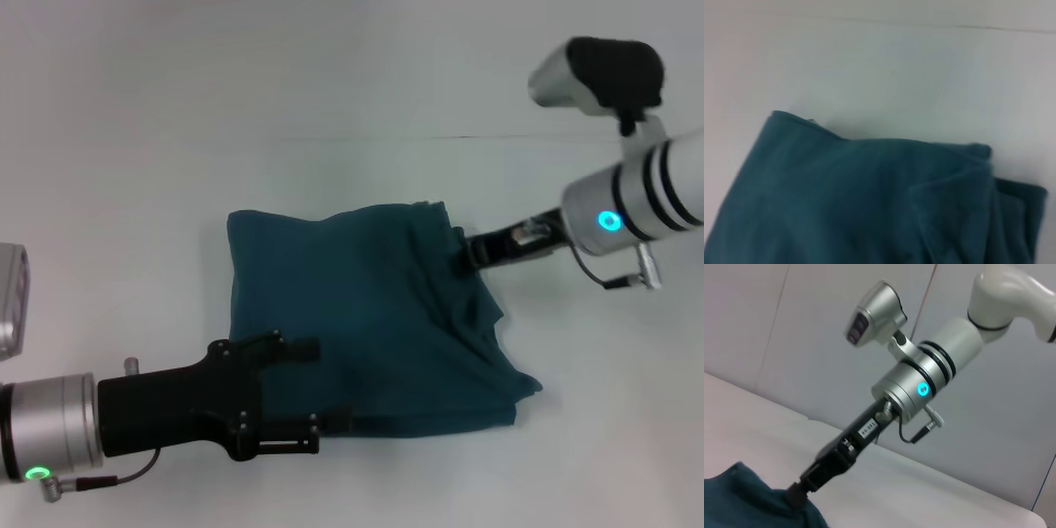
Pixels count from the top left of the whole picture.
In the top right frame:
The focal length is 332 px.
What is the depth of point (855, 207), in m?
0.214
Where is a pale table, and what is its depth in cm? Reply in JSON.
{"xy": [869, 71], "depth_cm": 37.2}
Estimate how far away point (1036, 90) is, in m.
0.290
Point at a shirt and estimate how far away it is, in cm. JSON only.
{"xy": [869, 198], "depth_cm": 21.5}
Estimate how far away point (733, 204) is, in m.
0.256
